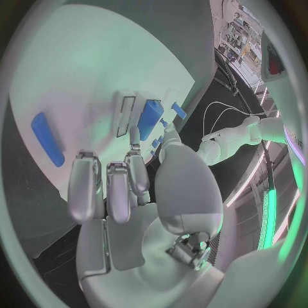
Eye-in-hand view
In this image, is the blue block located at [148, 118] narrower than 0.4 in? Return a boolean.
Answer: False
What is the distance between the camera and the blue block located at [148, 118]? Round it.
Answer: The camera is 0.12 m from the blue block located at [148, 118].
